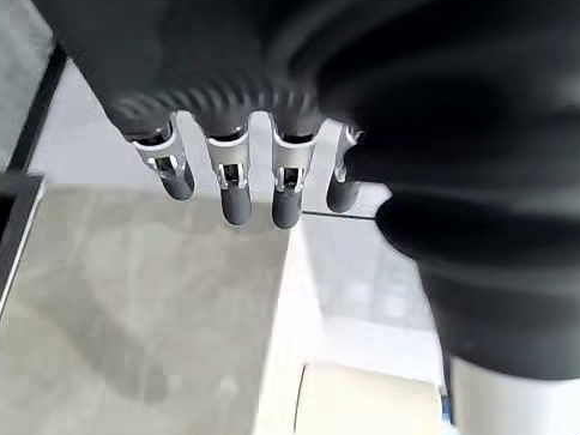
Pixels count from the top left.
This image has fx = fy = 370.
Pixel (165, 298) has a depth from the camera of 22.5 cm.
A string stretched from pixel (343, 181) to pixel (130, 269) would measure 15.9 cm.
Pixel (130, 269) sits 23.2 cm from the camera.
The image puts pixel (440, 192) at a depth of 6.5 cm.
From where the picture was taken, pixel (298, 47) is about 6.6 cm away.
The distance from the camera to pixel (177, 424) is 20.3 cm.
